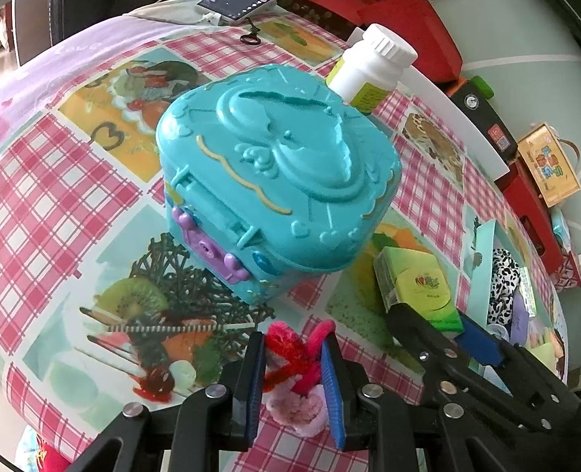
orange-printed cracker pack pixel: No orange-printed cracker pack visible
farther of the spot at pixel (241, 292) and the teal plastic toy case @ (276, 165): The spot at pixel (241, 292)
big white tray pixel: No big white tray in this image
